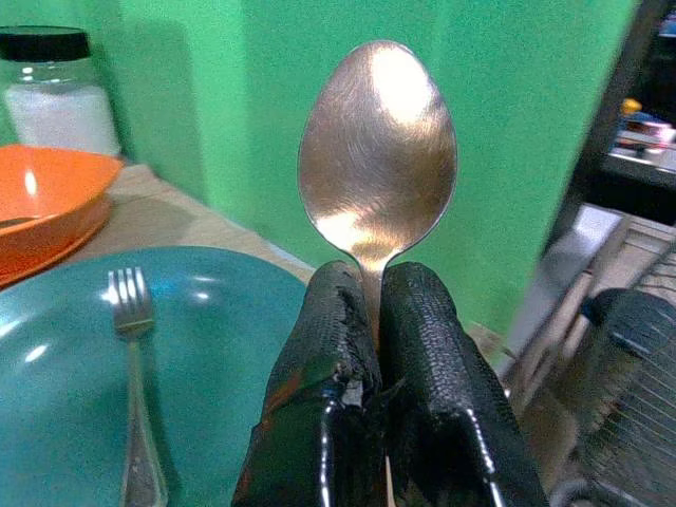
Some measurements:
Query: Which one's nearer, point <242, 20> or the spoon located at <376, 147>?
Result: The spoon located at <376, 147> is nearer the lens.
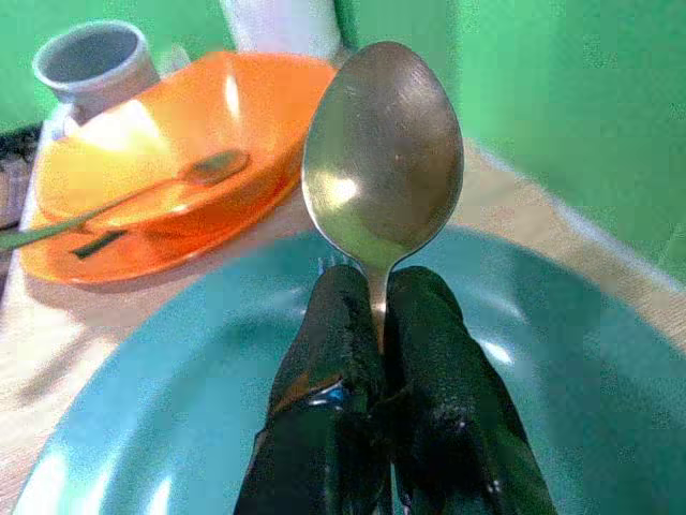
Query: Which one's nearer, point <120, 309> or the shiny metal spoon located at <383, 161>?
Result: The shiny metal spoon located at <383, 161> is nearer the lens.
